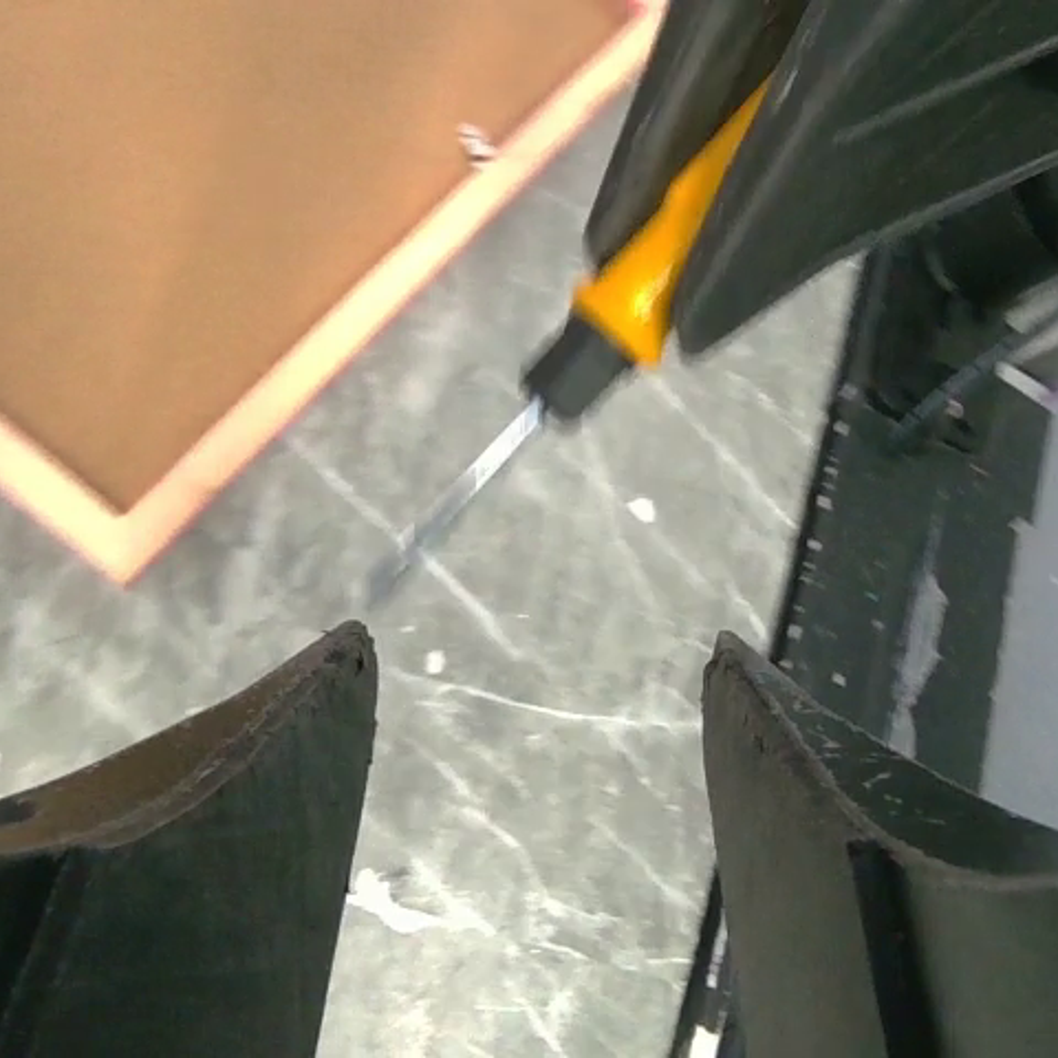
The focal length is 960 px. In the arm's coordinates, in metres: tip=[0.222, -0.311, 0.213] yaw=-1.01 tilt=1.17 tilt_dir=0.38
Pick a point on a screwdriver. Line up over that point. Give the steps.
Screwdriver: at (611, 340)
Going straight down, the gripper lands at: (336, 715)
Offset right in the picture: about 0.005 m
Offset up in the picture: about 0.045 m
Picture right, in the arm's axes = (cos(yaw), sin(yaw)) = (cos(-1.01), sin(-1.01)) = (0.532, -0.847)
Picture up, in the arm's axes = (-sin(yaw), cos(yaw)) = (0.847, 0.532)
Move = offset right * picture right + offset up * picture up = 0.005 * (0.532, -0.847) + 0.045 * (0.847, 0.532) = (0.041, 0.020) m
Goal = tip + move = (0.222, -0.311) + (0.041, 0.020) = (0.263, -0.291) m
Length of the move = sqrt(0.041^2 + 0.020^2) = 0.046 m
Lined up already (within 0.02 m)? 0.046 >= 0.02, so no
